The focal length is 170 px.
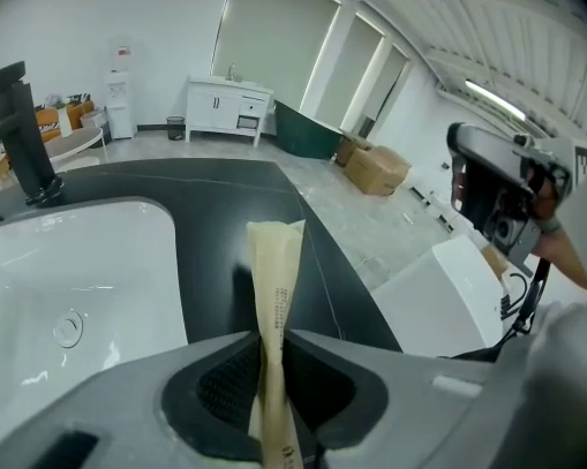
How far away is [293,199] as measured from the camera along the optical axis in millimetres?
275

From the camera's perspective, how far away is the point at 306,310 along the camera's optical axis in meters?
0.161

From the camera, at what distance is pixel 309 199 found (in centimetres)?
185.5

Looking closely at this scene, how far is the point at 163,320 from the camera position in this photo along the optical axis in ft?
0.356

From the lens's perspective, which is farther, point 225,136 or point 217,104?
point 225,136

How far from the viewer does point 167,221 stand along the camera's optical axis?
0.165 meters

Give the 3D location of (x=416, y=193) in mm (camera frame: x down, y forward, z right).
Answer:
(-1125, 4229, 3299)

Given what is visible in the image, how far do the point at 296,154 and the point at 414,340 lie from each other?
8.882ft

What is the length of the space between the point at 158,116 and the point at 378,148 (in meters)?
3.419

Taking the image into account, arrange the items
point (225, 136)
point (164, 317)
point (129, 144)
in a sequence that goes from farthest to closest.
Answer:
1. point (225, 136)
2. point (129, 144)
3. point (164, 317)

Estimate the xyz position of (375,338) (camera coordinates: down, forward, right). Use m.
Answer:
(0.110, 0.165, 0.091)

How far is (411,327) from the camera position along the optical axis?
0.916 meters

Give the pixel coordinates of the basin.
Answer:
[50, 288]

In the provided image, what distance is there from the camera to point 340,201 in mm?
2107

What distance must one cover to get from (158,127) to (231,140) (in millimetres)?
1153

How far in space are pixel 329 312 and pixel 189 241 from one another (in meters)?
0.161

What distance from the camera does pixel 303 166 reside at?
2.461 m

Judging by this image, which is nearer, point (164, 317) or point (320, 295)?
point (164, 317)
